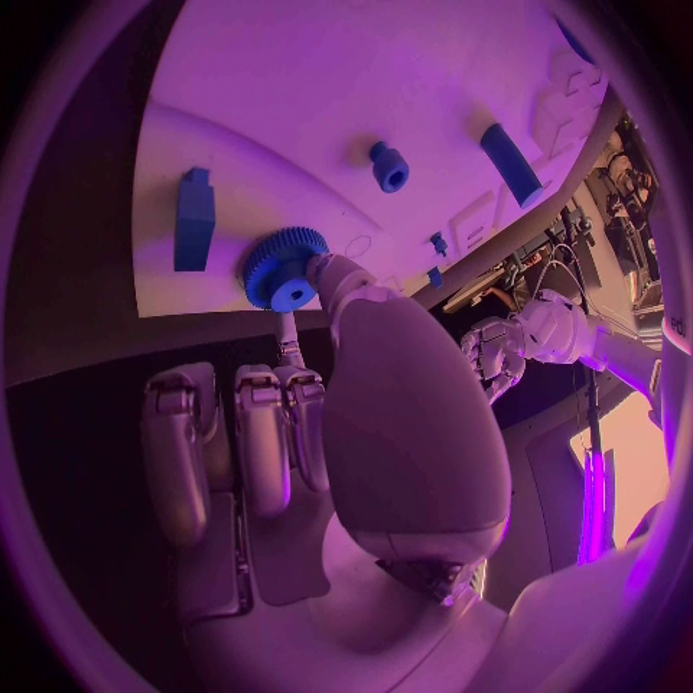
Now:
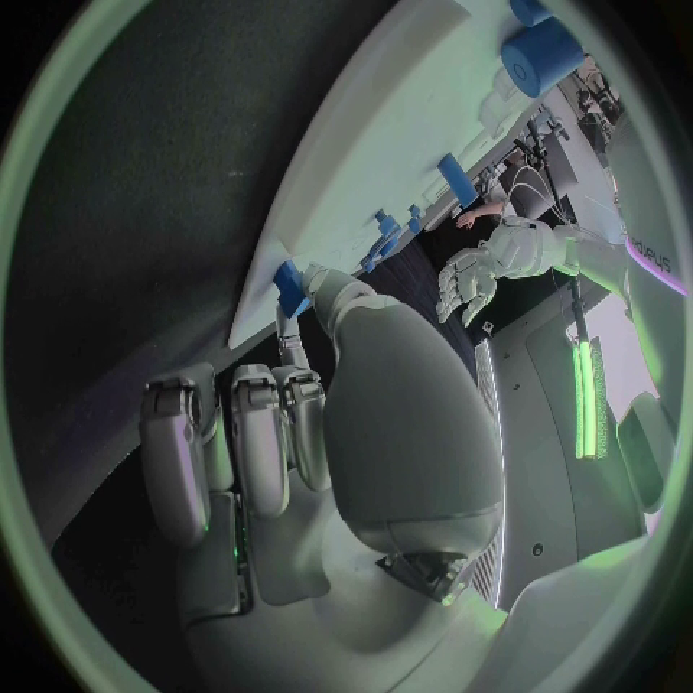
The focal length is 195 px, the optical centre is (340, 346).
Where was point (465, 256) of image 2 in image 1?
[493, 324]
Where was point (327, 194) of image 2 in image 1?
moved
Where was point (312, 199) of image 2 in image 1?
moved
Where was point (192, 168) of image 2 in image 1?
moved
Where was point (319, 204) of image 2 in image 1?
moved
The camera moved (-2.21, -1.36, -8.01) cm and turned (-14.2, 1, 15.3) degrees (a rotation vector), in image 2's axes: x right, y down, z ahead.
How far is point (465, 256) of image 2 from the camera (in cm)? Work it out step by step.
Same point in image 1: (493, 324)
Lens distortion: too large to triangulate
Depth by eye ≈ 36.2 cm
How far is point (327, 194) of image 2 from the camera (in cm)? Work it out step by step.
Same point in image 1: it moved, so can't triangulate
Depth by eye ≈ 6.6 cm
